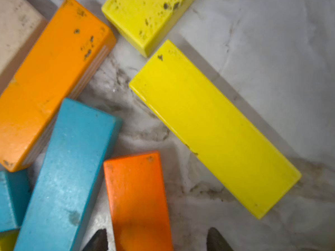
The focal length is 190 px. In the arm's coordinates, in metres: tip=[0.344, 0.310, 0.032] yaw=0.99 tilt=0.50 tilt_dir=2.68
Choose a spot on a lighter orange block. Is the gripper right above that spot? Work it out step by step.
Lighter orange block: pixel (44, 82)
Where the gripper would land: (158, 239)
Error right in the picture ≈ -0.059 m
Error up in the picture ≈ 0.073 m
Picture right, in the arm's axes = (cos(yaw), sin(yaw)) = (cos(0.99), sin(0.99)) = (0.549, 0.836)
Picture up, in the arm's axes = (-sin(yaw), cos(yaw)) = (-0.836, 0.549)
Move = error right × picture right + error up × picture up = -0.059 × (0.549, 0.836) + 0.073 × (-0.836, 0.549) = (-0.093, -0.009) m
New position = tip + move = (0.344, 0.310) + (-0.093, -0.009) = (0.251, 0.301) m
Length of the move = √((-0.093)² + (-0.009)²) = 0.093 m
Lined up (within 0.02 m)? 0.093 ≥ 0.02, so no
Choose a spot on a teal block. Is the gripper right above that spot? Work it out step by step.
Teal block: pixel (67, 187)
Where the gripper would land: (158, 239)
Error right in the picture ≈ -0.047 m
Error up in the picture ≈ 0.024 m
Picture right, in the arm's axes = (cos(yaw), sin(yaw)) = (cos(0.99), sin(0.99)) = (0.549, 0.836)
Picture up, in the arm's axes = (-sin(yaw), cos(yaw)) = (-0.836, 0.549)
Move = error right × picture right + error up × picture up = -0.047 × (0.549, 0.836) + 0.024 × (-0.836, 0.549) = (-0.046, -0.026) m
New position = tip + move = (0.344, 0.310) + (-0.046, -0.026) = (0.298, 0.284) m
Length of the move = √((-0.046)² + (-0.026)²) = 0.053 m
Lined up (within 0.02 m)? 0.053 ≥ 0.02, so no
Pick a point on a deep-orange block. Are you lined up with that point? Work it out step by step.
Deep-orange block: pixel (140, 213)
Where the gripper would land: (158, 239)
Error right in the picture ≈ -0.009 m
Error up in the picture ≈ 0.013 m
Picture right, in the arm's axes = (cos(yaw), sin(yaw)) = (cos(0.99), sin(0.99)) = (0.549, 0.836)
Picture up, in the arm's axes = (-sin(yaw), cos(yaw)) = (-0.836, 0.549)
Move = error right × picture right + error up × picture up = -0.009 × (0.549, 0.836) + 0.013 × (-0.836, 0.549) = (-0.016, 0.000) m
New position = tip + move = (0.344, 0.310) + (-0.016, 0.000) = (0.328, 0.310) m
Length of the move = √((-0.016)² + 0.000²) = 0.016 m
Lined up (within 0.02 m)? 0.016 < 0.02, so yes
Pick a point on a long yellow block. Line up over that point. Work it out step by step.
Long yellow block: pixel (212, 128)
Where the gripper would land: (158, 239)
Error right in the picture ≈ 0.025 m
Error up in the picture ≈ 0.053 m
Picture right, in the arm's axes = (cos(yaw), sin(yaw)) = (cos(0.99), sin(0.99)) = (0.549, 0.836)
Picture up, in the arm's axes = (-sin(yaw), cos(yaw)) = (-0.836, 0.549)
Move = error right × picture right + error up × picture up = 0.025 × (0.549, 0.836) + 0.053 × (-0.836, 0.549) = (-0.031, 0.050) m
New position = tip + move = (0.344, 0.310) + (-0.031, 0.050) = (0.313, 0.360) m
Length of the move = √((-0.031)² + 0.050²) = 0.059 m
Already lined up (within 0.02 m)? 0.059 ≥ 0.02, so no
